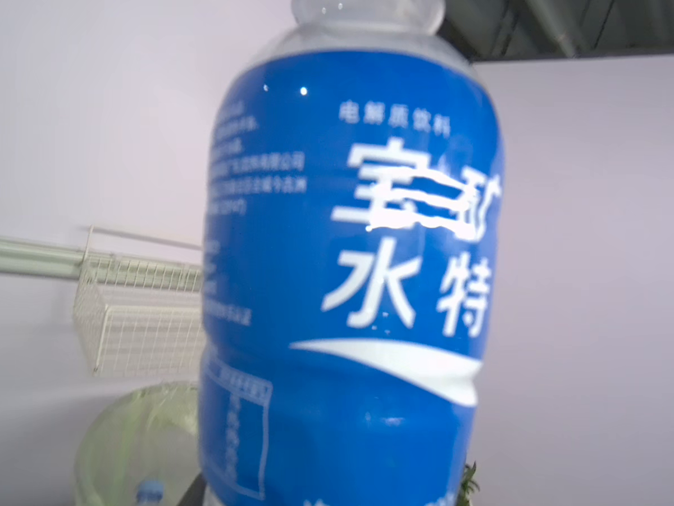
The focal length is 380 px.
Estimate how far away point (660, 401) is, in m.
0.608
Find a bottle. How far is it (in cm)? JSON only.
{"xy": [355, 168], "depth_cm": 5.9}
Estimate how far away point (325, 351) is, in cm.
5.9
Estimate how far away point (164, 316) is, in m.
0.623
